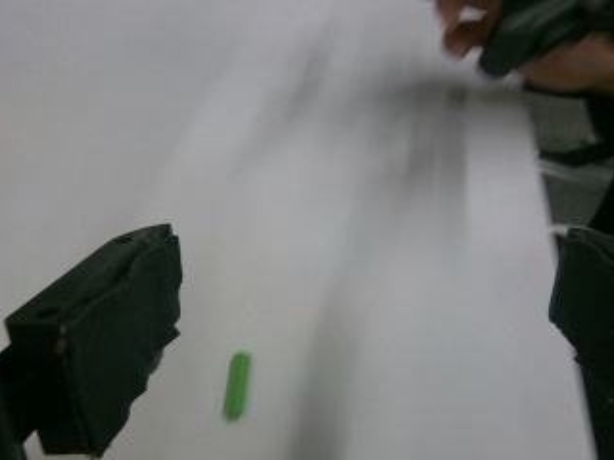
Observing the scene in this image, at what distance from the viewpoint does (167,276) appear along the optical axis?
91 mm

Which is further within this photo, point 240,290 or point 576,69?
point 576,69

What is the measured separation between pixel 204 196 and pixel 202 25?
16.8 cm

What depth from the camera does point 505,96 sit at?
12.74 inches

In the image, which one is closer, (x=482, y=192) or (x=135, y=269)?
(x=135, y=269)

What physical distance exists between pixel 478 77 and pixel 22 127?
0.320 metres

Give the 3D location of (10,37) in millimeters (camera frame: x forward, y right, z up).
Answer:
(278, -192, 125)

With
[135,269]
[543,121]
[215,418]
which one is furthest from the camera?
[543,121]

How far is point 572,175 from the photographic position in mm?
1334

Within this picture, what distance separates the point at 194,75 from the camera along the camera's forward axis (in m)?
0.283

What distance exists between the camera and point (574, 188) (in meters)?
1.294

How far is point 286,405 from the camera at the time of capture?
16.9cm

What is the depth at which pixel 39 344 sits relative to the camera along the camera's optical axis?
0.198 feet

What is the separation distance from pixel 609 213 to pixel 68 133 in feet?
1.566

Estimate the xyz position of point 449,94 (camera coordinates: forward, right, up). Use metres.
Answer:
(0.312, 0.109, 0.103)

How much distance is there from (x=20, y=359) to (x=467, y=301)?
0.192m

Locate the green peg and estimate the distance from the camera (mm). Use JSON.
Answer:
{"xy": [236, 384], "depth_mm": 168}

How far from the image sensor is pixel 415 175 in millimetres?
256
